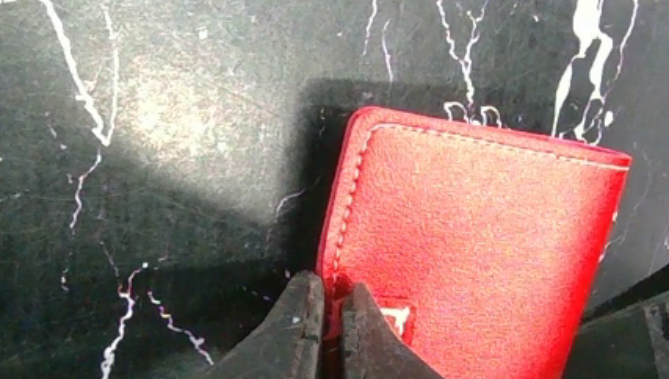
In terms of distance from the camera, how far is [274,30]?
0.442 ft

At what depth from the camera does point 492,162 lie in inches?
5.84

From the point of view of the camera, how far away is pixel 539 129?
0.625 ft

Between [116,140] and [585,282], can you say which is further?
[585,282]

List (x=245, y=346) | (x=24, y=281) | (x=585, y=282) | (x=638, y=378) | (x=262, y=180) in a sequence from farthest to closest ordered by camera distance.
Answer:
1. (x=638, y=378)
2. (x=585, y=282)
3. (x=262, y=180)
4. (x=24, y=281)
5. (x=245, y=346)

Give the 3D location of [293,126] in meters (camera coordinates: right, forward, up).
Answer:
(-0.009, 0.144, 0.013)

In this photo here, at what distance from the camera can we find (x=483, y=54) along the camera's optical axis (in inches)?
6.64

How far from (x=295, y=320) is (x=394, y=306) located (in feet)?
0.143

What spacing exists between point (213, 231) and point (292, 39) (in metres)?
0.042

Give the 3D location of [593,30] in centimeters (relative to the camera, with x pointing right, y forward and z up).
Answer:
(7.2, 19.0, 4.4)

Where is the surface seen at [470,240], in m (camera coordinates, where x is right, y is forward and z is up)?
(0.031, 0.153, -0.012)

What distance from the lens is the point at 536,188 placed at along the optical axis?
15.3cm

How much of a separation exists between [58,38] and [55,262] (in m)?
0.040

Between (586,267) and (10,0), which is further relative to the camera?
(586,267)

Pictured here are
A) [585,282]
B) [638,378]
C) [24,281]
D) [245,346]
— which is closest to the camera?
[245,346]

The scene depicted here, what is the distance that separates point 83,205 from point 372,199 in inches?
2.25

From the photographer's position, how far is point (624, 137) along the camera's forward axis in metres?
0.216

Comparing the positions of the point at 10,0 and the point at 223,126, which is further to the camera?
the point at 223,126

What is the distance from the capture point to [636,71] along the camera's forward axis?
0.208m

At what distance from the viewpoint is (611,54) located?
0.651ft

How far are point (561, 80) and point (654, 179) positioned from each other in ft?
0.237

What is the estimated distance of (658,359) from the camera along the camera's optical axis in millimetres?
201
